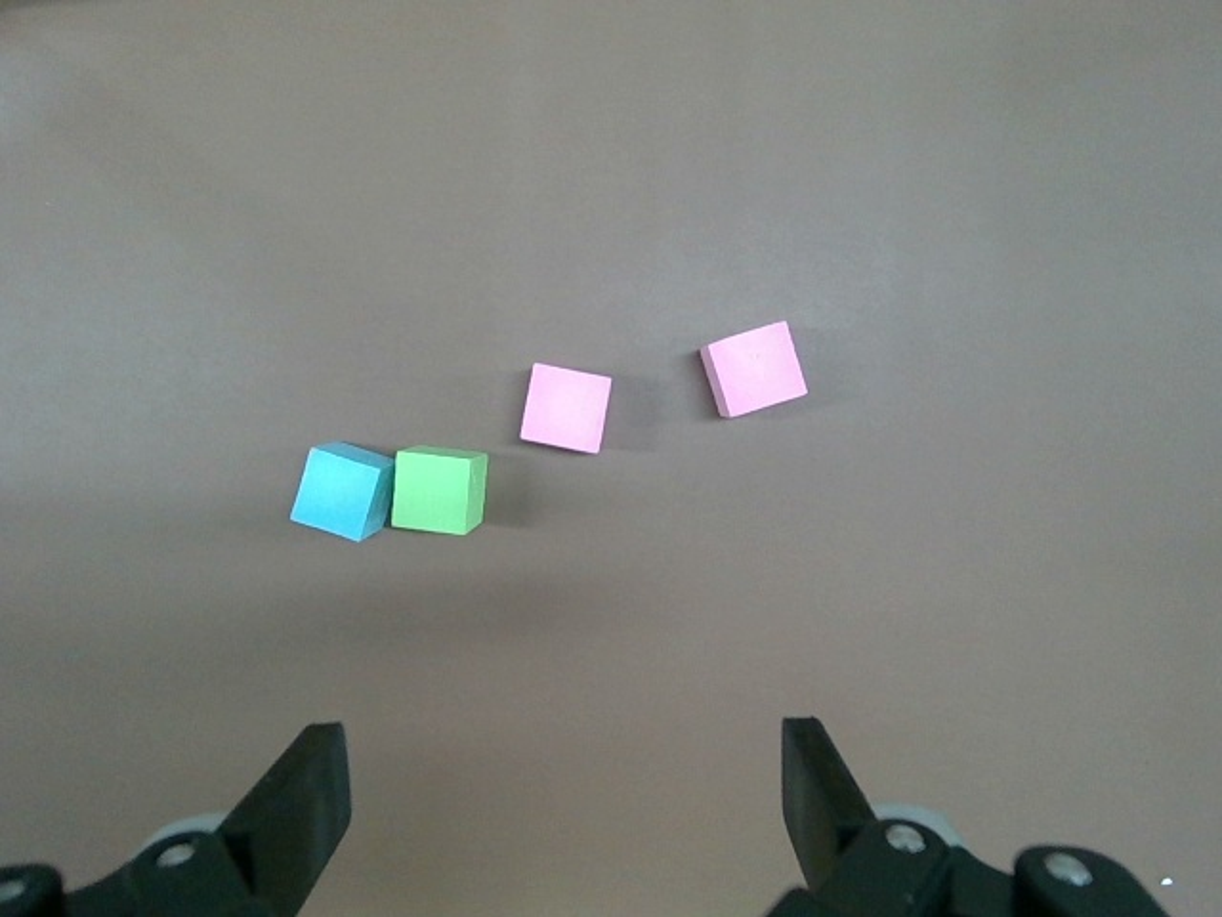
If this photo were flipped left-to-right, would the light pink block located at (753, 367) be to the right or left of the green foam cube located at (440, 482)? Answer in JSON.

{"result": "left"}

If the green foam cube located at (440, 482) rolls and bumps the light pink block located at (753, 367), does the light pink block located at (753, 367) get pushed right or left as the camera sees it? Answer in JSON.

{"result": "right"}

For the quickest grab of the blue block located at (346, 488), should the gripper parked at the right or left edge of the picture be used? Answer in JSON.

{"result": "left"}

